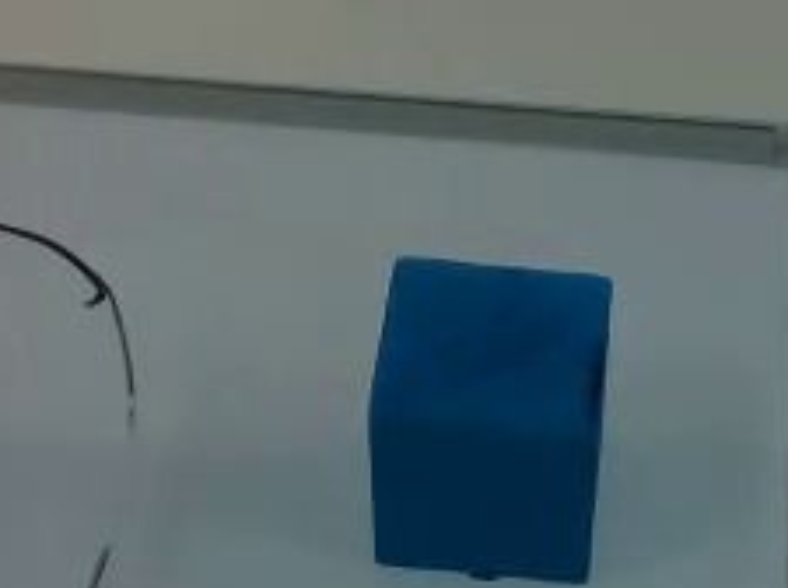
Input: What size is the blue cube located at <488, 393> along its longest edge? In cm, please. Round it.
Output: ~7 centimetres.
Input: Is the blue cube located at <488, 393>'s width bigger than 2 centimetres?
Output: Yes.
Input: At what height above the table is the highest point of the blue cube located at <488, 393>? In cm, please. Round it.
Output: ~6 centimetres.
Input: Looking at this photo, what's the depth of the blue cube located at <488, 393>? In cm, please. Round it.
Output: ~44 centimetres.
